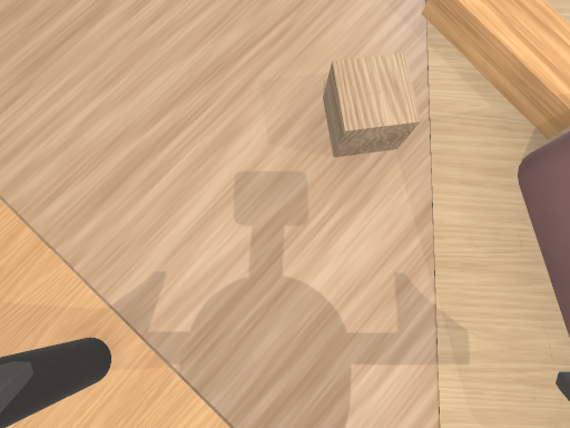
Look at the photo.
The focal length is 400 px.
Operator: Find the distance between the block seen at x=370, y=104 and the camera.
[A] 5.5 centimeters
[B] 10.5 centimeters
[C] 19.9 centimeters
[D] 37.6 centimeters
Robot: [C] 19.9 centimeters
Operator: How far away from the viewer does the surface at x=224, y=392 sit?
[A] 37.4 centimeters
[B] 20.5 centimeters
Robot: [B] 20.5 centimeters
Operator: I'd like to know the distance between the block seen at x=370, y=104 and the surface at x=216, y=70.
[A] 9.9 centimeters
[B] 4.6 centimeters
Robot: [A] 9.9 centimeters
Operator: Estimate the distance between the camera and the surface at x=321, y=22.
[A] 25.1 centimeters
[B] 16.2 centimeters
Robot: [A] 25.1 centimeters
